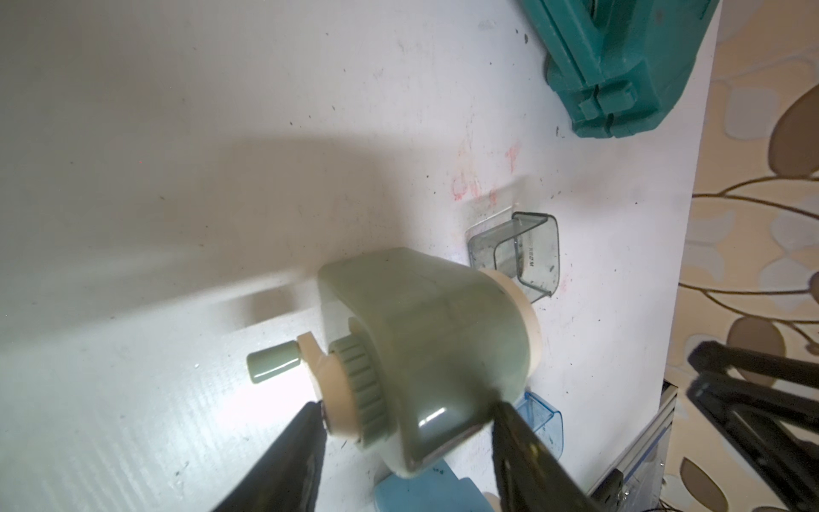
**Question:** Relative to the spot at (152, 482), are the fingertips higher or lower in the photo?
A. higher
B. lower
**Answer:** A

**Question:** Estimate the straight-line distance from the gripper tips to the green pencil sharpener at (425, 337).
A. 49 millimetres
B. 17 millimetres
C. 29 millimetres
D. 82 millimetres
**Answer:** C

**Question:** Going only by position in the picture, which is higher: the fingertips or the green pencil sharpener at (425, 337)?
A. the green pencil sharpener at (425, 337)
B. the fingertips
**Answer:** A

